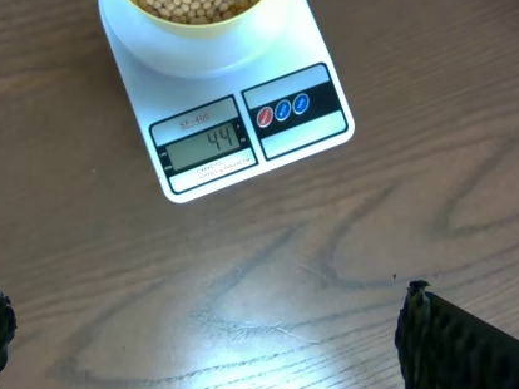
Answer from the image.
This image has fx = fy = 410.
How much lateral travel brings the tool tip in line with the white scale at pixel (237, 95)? Right: 2.2 cm
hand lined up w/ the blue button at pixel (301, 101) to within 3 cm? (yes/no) No
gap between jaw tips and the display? ~21.4 cm
